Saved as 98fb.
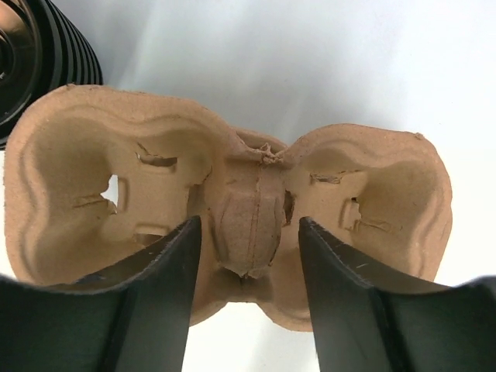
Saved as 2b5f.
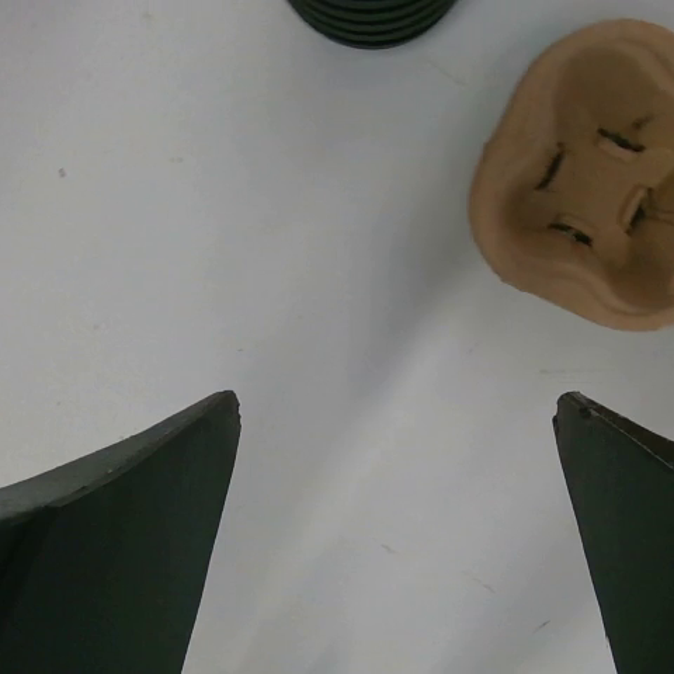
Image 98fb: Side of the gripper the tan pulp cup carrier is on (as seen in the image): left
